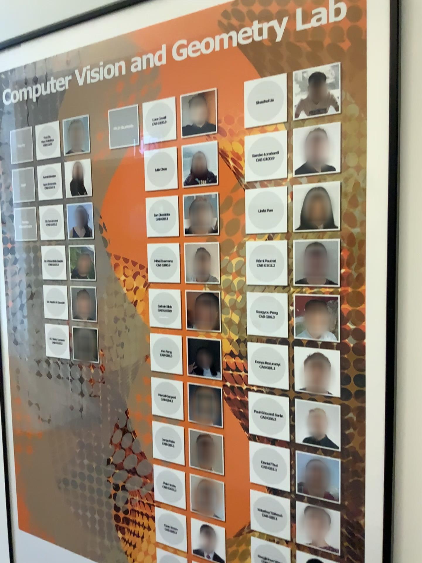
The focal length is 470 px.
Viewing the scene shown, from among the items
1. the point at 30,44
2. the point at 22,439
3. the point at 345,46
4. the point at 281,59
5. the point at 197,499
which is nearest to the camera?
the point at 345,46

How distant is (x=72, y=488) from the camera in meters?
1.07

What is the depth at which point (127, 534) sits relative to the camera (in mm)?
993

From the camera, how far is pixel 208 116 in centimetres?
83

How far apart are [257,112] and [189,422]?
1.88 feet

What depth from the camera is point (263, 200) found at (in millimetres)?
786

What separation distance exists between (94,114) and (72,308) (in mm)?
411

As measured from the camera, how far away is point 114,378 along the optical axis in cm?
98

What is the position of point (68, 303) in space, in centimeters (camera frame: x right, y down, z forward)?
(-31, 6, 103)

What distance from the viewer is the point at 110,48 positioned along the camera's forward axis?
93 cm

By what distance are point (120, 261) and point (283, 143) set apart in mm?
397

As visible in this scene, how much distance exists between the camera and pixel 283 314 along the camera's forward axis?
78 cm

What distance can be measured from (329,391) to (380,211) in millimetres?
294

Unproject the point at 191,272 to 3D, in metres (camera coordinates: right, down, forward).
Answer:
(-0.03, 0.00, 0.87)

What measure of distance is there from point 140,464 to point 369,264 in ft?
2.00

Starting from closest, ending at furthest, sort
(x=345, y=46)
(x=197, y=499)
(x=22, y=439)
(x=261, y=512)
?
1. (x=345, y=46)
2. (x=261, y=512)
3. (x=197, y=499)
4. (x=22, y=439)

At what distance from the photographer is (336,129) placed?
0.72 metres

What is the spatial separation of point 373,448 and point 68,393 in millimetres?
658

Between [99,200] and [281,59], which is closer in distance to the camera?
[281,59]

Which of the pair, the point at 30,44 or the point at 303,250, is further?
the point at 30,44

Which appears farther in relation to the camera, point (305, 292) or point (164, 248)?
point (164, 248)

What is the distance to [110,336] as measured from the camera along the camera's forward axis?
0.98 metres

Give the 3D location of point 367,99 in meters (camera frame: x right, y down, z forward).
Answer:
(0.23, -0.26, 0.69)
